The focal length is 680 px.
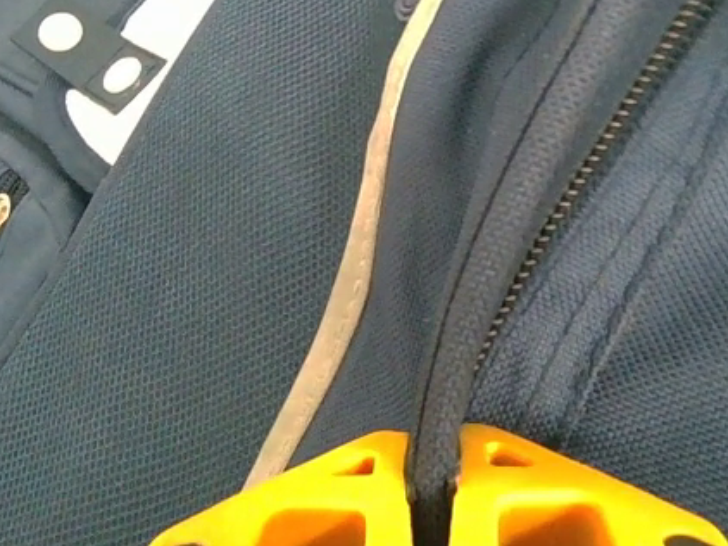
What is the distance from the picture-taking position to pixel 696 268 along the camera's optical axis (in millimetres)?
97

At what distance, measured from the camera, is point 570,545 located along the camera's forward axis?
0.073 metres

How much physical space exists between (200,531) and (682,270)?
73 mm

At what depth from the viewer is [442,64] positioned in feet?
0.368

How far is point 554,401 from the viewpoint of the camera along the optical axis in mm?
98

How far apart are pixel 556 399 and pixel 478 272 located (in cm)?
2.8

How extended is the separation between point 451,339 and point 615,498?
0.024 meters

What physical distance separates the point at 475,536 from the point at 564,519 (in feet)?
0.041

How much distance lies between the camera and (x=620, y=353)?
0.097 metres

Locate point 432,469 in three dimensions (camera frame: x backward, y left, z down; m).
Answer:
(-0.078, -0.008, 0.022)

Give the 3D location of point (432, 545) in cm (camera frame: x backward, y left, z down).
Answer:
(-7.5, -0.7, 2.9)

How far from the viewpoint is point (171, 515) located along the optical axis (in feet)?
0.444

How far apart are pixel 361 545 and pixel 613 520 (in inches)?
1.03

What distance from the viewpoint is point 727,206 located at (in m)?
0.099

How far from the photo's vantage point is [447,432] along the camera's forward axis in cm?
7.8

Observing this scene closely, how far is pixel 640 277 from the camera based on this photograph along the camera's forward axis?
0.320ft

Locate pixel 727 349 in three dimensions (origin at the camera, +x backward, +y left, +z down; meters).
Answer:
(-0.093, -0.052, 0.011)

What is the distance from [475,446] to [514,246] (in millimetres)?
25
